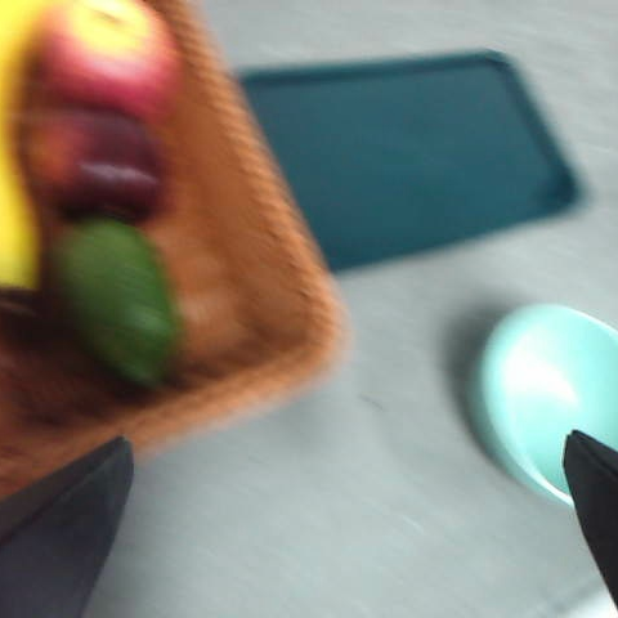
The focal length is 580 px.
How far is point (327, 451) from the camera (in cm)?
34.7
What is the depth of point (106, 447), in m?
0.115
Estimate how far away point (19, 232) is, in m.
0.296
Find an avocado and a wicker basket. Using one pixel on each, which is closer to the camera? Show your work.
Avocado: at (116, 298), depth ≈ 27.8 cm
Wicker basket: at (258, 276), depth ≈ 34.0 cm
Depths: 27.8 < 34.0
Answer: avocado
